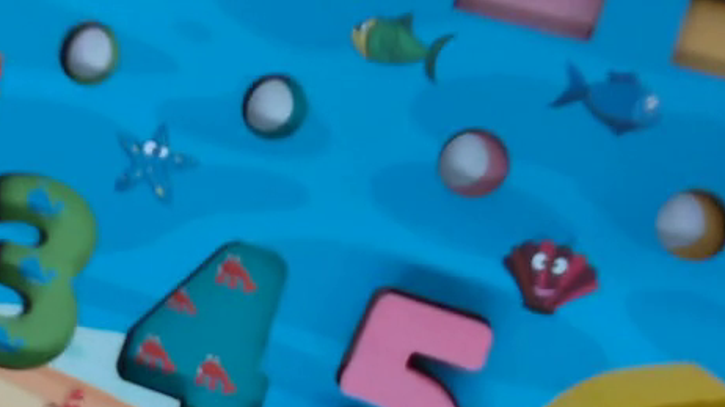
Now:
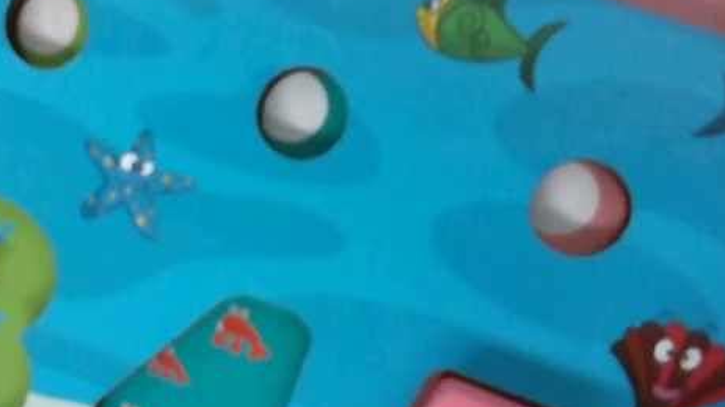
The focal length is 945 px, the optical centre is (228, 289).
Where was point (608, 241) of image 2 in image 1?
[494, 186]
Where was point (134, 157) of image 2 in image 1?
[153, 145]
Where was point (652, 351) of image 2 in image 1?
[530, 262]
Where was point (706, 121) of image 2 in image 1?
[557, 95]
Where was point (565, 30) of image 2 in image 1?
[454, 40]
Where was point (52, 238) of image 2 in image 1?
[93, 208]
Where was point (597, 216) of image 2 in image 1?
[486, 169]
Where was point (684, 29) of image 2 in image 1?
[536, 35]
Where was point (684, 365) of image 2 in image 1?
[555, 271]
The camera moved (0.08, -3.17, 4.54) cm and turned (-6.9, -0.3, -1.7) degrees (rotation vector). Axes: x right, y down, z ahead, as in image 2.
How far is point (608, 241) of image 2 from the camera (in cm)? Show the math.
In image 1: (494, 186)
Lens distortion: small
Corrected for the turn = (494, 186) rotated by (6.9, 0.3, 1.7) degrees = (510, 77)
Shift in y = 77 − 241 = -164 px
Pixels from centre = 77 − 289 = -212 px
Depth = (focal length × move down − pixels from centre × move ahead) ÷ shift = (945 × (-3.17) − (-212) × 4.54) ÷ (-164) = (-2995.65 − (-962.48)) ÷ (-164) = -2033.17 ÷ (-164) = 12.4 cm
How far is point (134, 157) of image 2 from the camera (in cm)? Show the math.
In image 1: (153, 145)
Lens distortion: small
Corrected for the turn = (153, 145) rotated by (6.9, 0.3, 1.7) degrees = (162, 24)
Shift in y = 24 − 157 = -133 px
Pixels from centre = 24 − 289 = -265 px
Depth = (focal length × move down − pixels from centre × move ahead) ÷ shift = (945 × (-3.17) − (-265) × 4.54) ÷ (-133) = (-2995.65 − (-1203.1)) ÷ (-133) = -1792.55 ÷ (-133) = 13.5 cm
